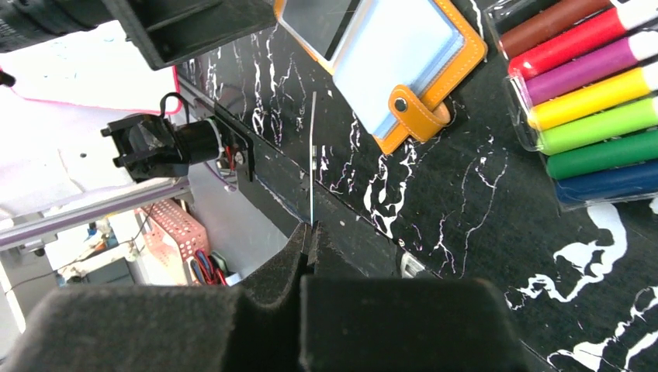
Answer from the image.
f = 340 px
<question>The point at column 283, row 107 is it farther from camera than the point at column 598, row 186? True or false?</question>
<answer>true</answer>
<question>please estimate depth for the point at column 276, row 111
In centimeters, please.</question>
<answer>37.6 cm</answer>
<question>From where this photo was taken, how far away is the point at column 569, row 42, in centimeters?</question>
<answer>13.8 cm</answer>
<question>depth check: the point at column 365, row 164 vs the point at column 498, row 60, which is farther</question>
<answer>the point at column 365, row 164</answer>
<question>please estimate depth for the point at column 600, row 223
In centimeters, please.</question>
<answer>16.3 cm</answer>
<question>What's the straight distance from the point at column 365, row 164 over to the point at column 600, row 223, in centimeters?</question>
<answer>16.4 cm</answer>
